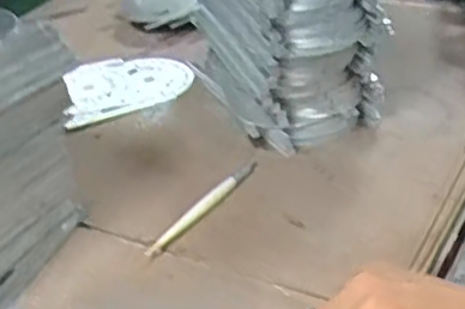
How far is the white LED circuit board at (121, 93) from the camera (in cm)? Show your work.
Opposite edges: (63, 112), (195, 74)
Real span ~ 14.8 cm
Span in the image = sqrt((195 - 63)**2 + (112 - 74)**2) = 137 px
Focal length ~ 710 px
Distance = focal length * real span / span in the image = 710 * 14.8 / 137 = 76.7 cm
